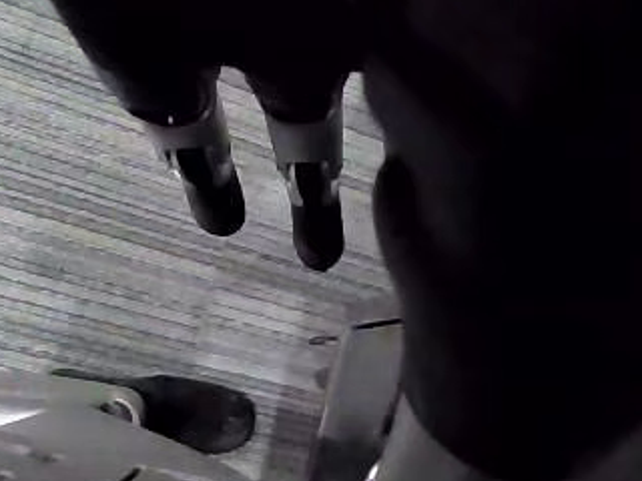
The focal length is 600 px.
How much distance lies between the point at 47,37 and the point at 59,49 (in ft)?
0.04

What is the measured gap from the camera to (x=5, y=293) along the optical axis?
562 millimetres

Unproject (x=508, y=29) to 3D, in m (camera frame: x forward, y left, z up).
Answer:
(0.054, -0.016, 0.018)

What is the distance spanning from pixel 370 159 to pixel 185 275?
0.21 meters

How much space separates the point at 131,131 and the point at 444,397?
56.0 cm

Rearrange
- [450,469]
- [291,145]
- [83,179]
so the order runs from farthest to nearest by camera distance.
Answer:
[83,179]
[291,145]
[450,469]

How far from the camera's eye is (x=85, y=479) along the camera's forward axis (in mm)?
109

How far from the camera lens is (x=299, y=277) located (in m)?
0.60

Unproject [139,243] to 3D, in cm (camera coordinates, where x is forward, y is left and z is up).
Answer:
(58.2, 16.3, -0.6)

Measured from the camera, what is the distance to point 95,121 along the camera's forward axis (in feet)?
1.93

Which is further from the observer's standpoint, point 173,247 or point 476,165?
point 173,247

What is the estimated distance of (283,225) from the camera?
1.973ft

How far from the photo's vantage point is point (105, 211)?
0.58m

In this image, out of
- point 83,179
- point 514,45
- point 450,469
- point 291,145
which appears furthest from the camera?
point 83,179

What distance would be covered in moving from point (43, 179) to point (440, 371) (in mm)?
568

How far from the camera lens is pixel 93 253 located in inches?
22.67

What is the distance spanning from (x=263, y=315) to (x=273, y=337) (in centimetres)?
2.3

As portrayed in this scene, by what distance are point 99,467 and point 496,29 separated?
0.10 metres

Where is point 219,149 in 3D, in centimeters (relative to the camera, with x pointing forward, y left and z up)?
(17.5, 2.7, 2.4)

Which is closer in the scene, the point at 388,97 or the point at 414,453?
the point at 388,97

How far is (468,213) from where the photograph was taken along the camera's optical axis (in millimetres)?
61

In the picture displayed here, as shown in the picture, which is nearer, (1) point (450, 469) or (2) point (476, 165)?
(2) point (476, 165)

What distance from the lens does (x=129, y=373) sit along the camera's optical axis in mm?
568
